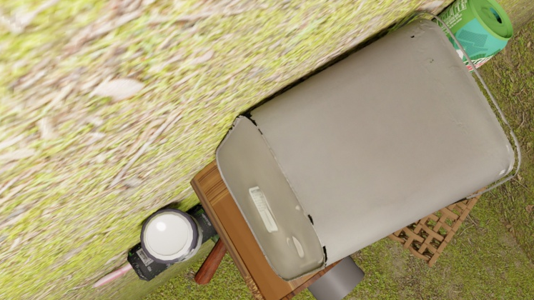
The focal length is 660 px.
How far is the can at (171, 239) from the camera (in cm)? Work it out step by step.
Edge pixels: (140, 236), (201, 236)
Actual size ≈ 7.6 cm
Size in pixels = 201 − 140 = 61 px
Depth = focal length × actual size ÷ size in pixels = 660 × 7.6 ÷ 61 = 82.2 cm
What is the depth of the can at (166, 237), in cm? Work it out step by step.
Edge pixels: (128, 261), (206, 214)
Actual size ≈ 13.3 cm
Size in pixels = √((206 − 128)² + (261 − 214)²) = 91 px
Depth = focal length × actual size ÷ size in pixels = 660 × 13.3 ÷ 91 = 96.5 cm
